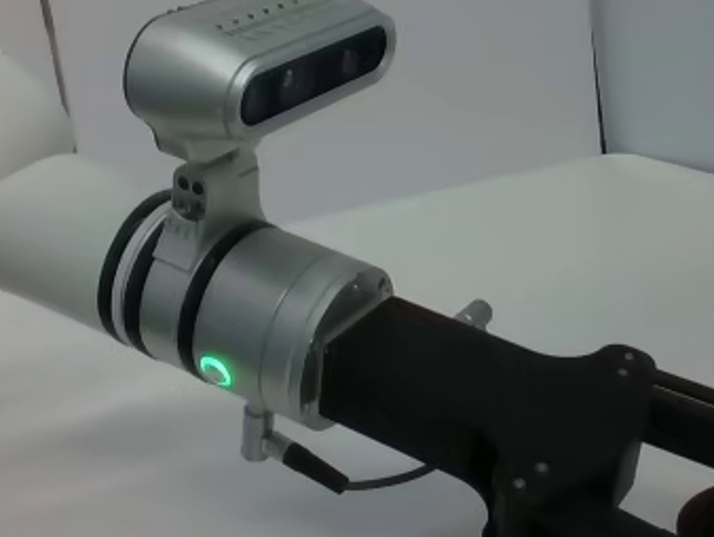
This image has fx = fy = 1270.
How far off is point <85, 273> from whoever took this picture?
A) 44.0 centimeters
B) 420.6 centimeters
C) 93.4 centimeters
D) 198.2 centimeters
A
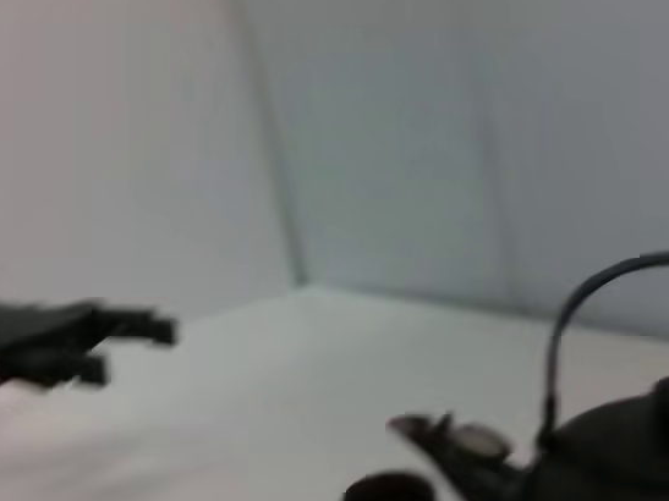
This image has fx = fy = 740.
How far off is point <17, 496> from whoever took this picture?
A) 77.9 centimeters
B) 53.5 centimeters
B
